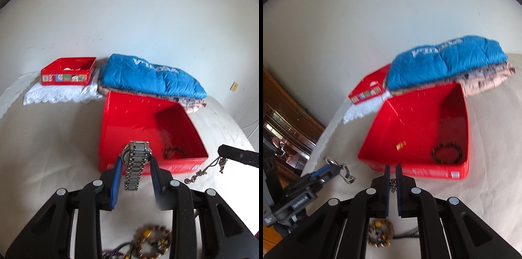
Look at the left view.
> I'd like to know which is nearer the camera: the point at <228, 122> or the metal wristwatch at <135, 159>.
metal wristwatch at <135, 159>
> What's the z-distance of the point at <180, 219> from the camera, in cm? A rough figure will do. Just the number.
5
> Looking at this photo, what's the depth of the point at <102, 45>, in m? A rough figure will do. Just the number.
0.54
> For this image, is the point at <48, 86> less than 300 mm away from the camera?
Nope.
